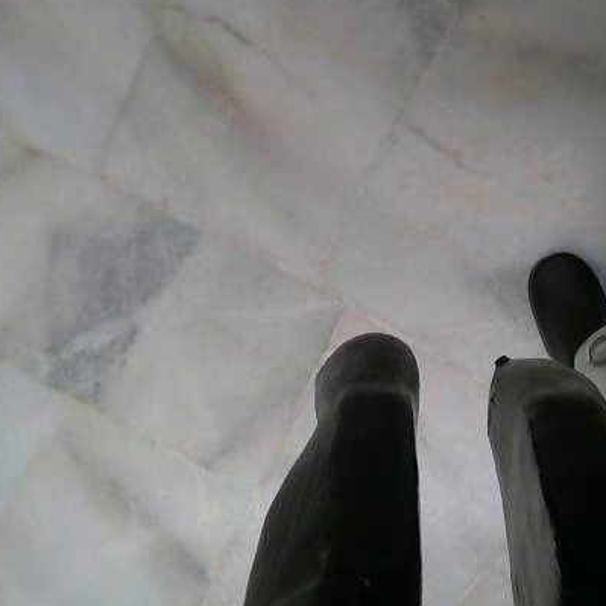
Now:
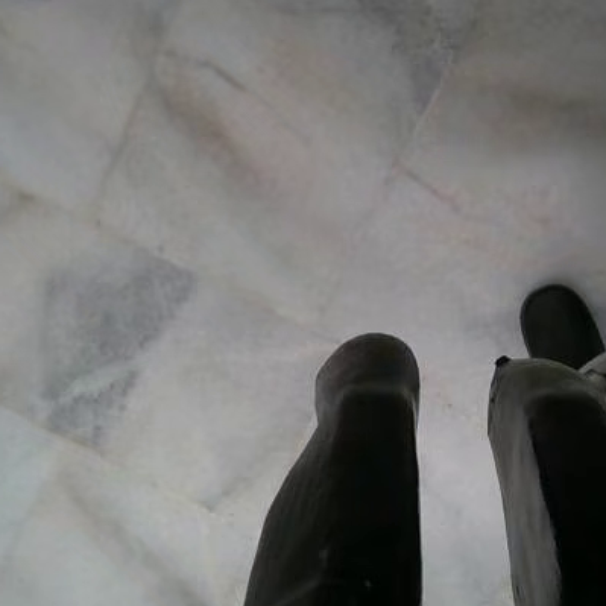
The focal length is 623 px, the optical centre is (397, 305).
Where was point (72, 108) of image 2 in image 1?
[80, 63]
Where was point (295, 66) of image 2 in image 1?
[301, 20]
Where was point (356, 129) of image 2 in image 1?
[360, 84]
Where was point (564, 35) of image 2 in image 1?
out of view
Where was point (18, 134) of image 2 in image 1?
[27, 89]
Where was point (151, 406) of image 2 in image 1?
[151, 362]
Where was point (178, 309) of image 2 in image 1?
[180, 264]
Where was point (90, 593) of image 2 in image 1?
[86, 552]
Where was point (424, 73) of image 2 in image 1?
[429, 27]
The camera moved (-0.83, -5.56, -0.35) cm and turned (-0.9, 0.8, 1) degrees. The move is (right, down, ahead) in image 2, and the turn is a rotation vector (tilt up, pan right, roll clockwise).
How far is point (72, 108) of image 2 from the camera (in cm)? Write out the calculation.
Match in image 1: (80, 63)
Lens distortion: small
With the camera's turn undone = (80, 63) rotated by (0.9, -0.8, -1) degrees = (63, 56)
Parallax in y = 56 - 108 = -52 px
Pixels from centre = 56 - 305 = -249 px
Depth = (focal length * move down - pixels from centre * move ahead) / parallax = (623 * (-5.56) - (-249) * (-0.35)) / (-52) = (-3463.88 - 87.15) / (-52) = -3551.03 / (-52) = 68.3 cm
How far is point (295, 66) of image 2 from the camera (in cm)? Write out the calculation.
Match in image 1: (301, 20)
Lens distortion: small
With the camera's turn undone = (301, 20) rotated by (0.9, -0.8, -1) degrees = (286, 9)
Parallax in y = 9 - 66 = -57 px
Pixels from centre = 9 - 305 = -296 px
Depth = (focal length * move down - pixels from centre * move ahead) / parallax = (623 * (-5.56) - (-296) * (-0.35)) / (-57) = (-3463.88 - 103.6) / (-57) = -3567.48 / (-57) = 62.6 cm
